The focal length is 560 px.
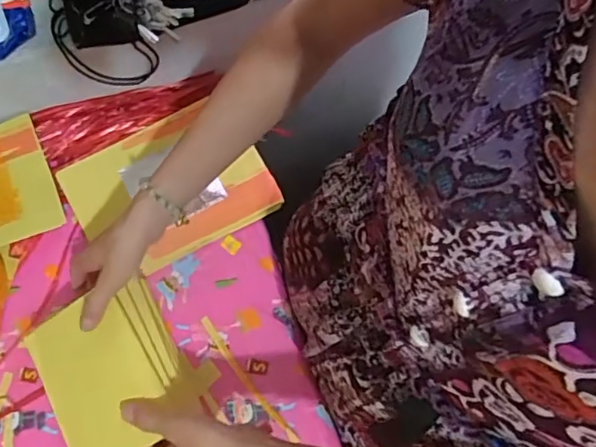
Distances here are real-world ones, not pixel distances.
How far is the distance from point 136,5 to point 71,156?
0.208 meters

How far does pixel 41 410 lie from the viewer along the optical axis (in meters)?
0.590

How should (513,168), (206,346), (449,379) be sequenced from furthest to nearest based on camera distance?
(206,346), (449,379), (513,168)

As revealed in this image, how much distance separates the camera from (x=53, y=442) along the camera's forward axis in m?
0.584

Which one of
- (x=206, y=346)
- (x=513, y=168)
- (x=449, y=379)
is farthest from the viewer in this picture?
(x=206, y=346)

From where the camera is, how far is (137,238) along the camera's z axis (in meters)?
0.498

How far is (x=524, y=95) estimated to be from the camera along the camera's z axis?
25.6 cm

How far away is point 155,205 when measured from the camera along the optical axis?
1.620 ft

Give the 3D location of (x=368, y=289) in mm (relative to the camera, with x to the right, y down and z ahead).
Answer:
(44, 46, 421)

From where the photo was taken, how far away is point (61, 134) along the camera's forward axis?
2.168ft

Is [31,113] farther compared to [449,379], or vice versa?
[31,113]

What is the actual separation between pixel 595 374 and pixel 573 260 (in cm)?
4.5

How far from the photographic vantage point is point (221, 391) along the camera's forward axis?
24.67 inches

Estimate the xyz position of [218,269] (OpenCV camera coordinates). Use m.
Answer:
(-0.098, 0.054, 0.662)

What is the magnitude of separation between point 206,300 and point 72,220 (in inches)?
7.43

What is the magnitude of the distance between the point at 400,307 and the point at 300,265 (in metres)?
0.226

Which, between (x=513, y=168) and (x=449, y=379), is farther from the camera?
(x=449, y=379)

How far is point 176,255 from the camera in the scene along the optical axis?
65.2 cm

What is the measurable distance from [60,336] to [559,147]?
48.7cm

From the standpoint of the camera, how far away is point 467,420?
0.372 metres

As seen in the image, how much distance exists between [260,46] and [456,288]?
26.1cm

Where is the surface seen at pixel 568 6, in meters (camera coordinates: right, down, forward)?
(0.096, -0.081, 0.231)
